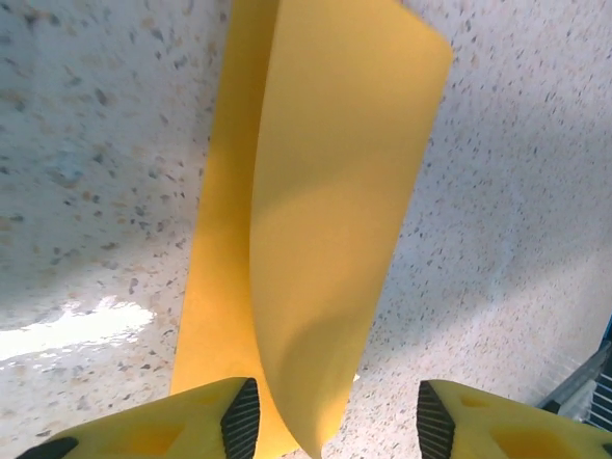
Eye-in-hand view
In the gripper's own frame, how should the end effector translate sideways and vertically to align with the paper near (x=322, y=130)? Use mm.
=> 6 mm left and 45 mm up.
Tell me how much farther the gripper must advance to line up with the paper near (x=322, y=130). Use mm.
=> 79 mm.
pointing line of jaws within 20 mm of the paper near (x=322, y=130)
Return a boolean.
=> False
